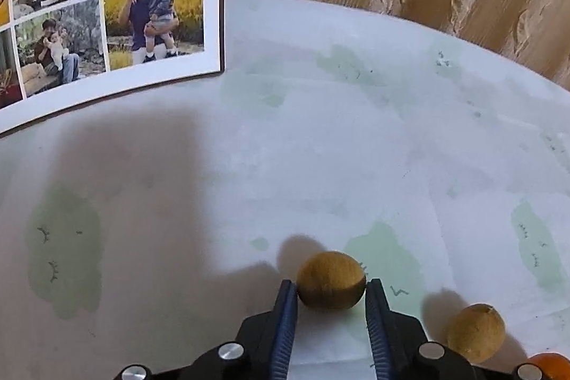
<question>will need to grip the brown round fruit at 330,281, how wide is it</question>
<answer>I'd say 1 inch.</answer>
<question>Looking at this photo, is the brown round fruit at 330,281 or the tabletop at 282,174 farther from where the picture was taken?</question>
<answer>Probably the tabletop.</answer>
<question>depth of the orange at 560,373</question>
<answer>Around 4 inches.</answer>
